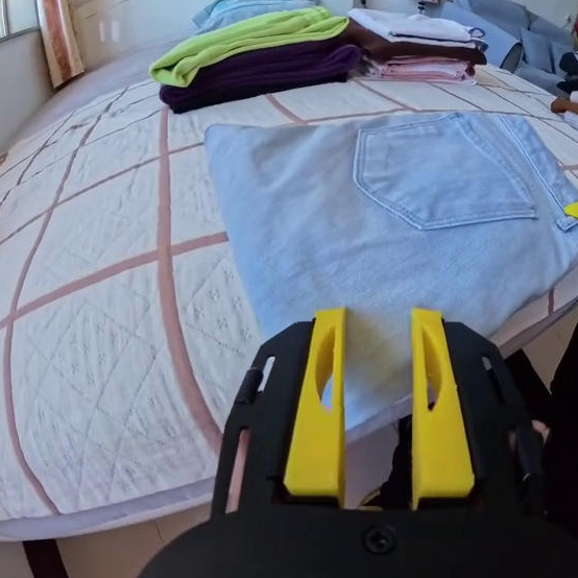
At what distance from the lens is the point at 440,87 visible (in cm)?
73.0

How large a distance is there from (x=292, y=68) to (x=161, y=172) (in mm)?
477

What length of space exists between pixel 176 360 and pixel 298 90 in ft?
2.421

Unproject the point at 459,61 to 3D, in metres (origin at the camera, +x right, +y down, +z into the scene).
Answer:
(0.513, -0.812, 0.720)

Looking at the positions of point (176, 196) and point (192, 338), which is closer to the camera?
point (192, 338)

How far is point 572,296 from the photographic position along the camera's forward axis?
0.342 metres

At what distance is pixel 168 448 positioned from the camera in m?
0.227

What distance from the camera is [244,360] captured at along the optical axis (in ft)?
0.852

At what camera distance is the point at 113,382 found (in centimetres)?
24.7

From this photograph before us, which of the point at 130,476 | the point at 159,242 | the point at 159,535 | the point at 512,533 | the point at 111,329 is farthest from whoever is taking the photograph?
the point at 159,535

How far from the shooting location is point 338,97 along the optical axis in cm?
64.0

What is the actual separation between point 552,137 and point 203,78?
37.16 inches

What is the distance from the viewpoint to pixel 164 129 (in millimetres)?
610

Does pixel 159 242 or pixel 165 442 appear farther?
pixel 159 242

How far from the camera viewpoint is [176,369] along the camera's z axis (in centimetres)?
25.4

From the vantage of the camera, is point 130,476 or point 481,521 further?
point 130,476

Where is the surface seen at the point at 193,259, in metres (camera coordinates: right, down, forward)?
(-0.108, -0.034, 0.329)

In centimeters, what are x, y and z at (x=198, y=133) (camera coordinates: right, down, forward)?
(-20.1, -31.9, 56.7)

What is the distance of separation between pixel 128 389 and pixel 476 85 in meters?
1.287

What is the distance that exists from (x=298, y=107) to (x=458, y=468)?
2.337ft

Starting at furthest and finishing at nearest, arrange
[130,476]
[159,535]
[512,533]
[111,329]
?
1. [159,535]
2. [111,329]
3. [130,476]
4. [512,533]

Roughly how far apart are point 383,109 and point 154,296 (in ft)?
1.999

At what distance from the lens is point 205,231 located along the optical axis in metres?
0.357
